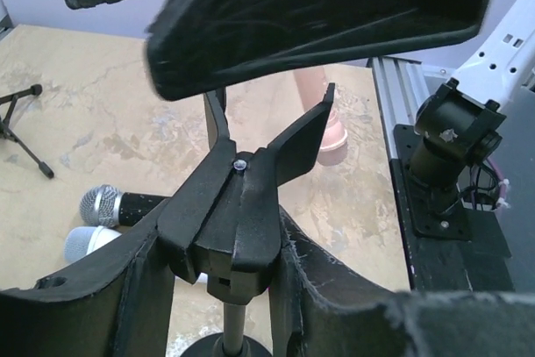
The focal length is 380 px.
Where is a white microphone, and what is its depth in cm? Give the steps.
Position in the image: (87, 239)
Edges: (64, 251), (105, 227)
Size in pixels = √((105 − 64)² + (251 − 227)²) = 48 px
True size ≈ 4.6 cm
Distance from the camera = focal length × true size / size in pixels = 380 × 4.6 / 48 = 36.4 cm
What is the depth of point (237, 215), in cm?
11.1
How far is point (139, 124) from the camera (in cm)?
57.2
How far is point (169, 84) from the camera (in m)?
0.073
